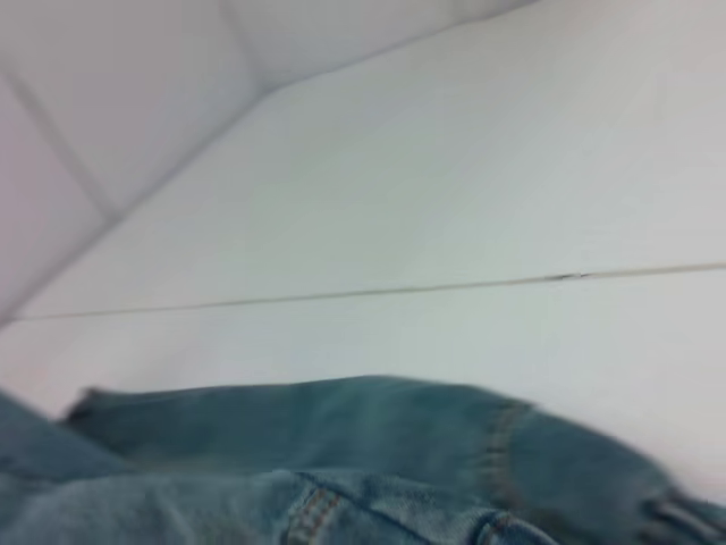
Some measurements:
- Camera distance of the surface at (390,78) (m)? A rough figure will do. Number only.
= 0.90
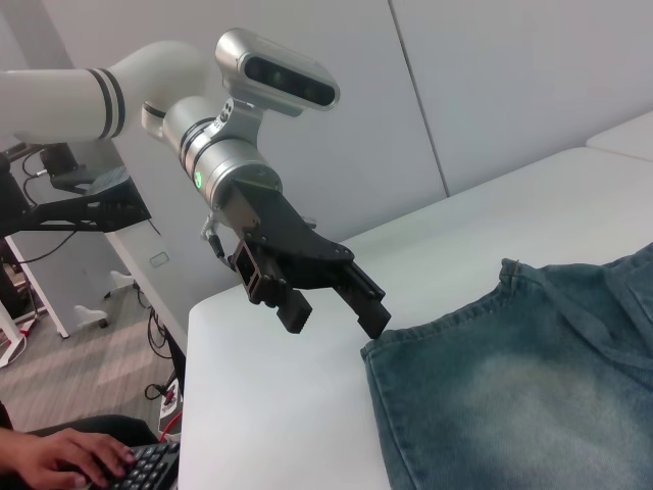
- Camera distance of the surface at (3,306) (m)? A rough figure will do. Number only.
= 3.45
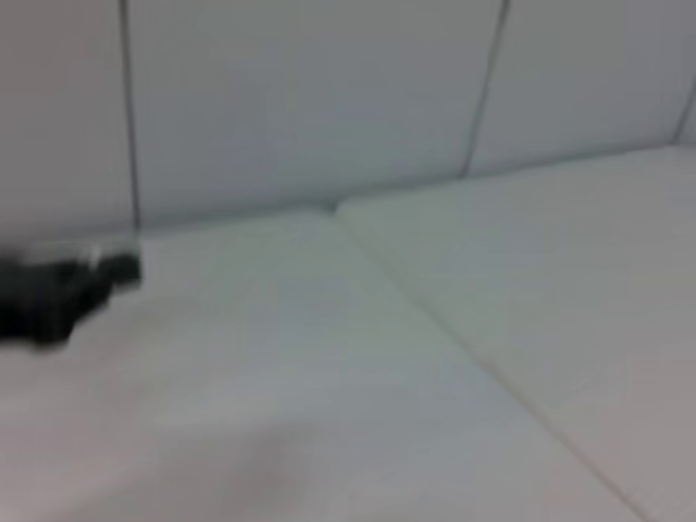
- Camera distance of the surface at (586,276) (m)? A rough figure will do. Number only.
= 0.58
